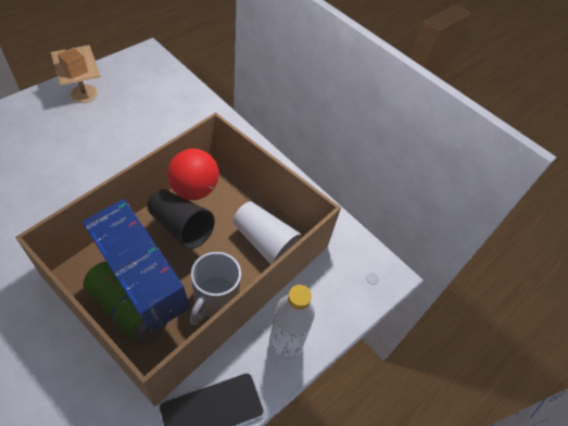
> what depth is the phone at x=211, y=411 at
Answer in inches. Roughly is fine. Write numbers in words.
Twenty-seven inches.
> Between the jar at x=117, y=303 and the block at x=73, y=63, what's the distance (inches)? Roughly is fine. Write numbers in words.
Twenty inches.
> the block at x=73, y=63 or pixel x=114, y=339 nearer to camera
Pixel x=114, y=339.
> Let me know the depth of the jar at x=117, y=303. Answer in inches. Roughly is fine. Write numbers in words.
Twenty-eight inches.
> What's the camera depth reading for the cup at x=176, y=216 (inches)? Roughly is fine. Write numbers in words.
Twenty-nine inches.
